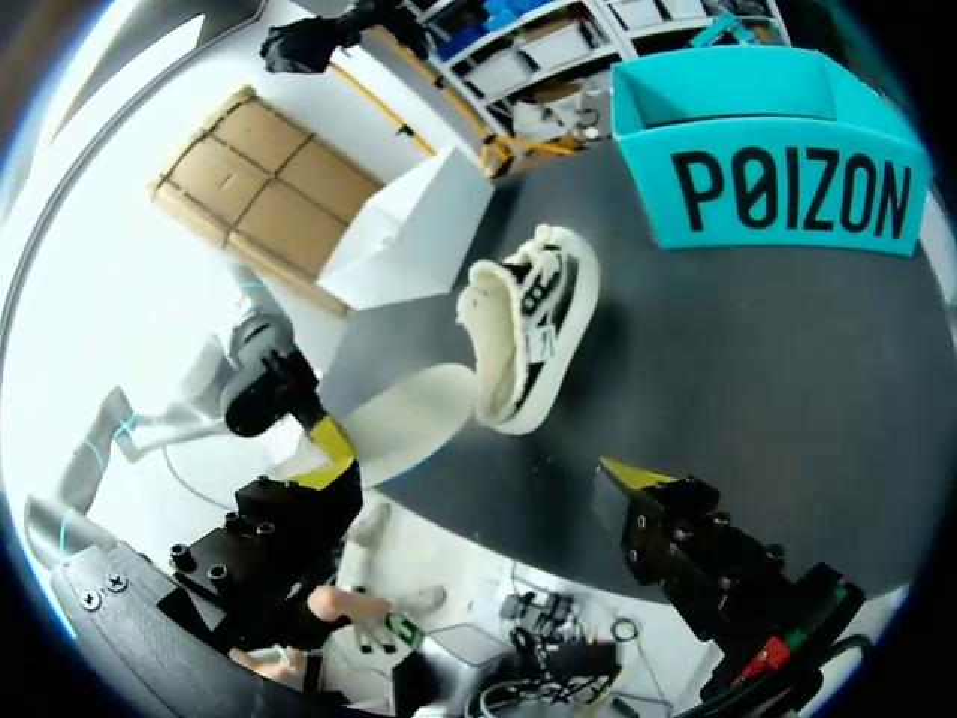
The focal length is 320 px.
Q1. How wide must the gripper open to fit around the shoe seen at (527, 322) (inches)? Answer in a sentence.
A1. The real-world width of the shoe seen at (527, 322) is close to 6 inches.

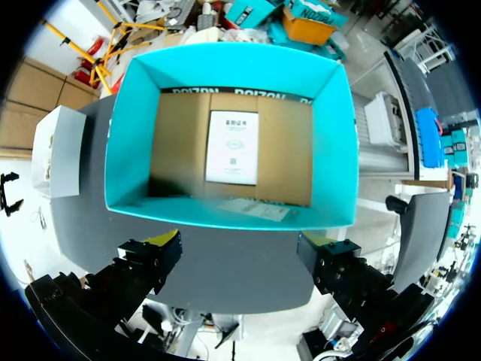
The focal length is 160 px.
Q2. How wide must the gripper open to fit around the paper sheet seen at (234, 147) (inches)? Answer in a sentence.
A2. The real-world width of the paper sheet seen at (234, 147) is close to 4 inches.

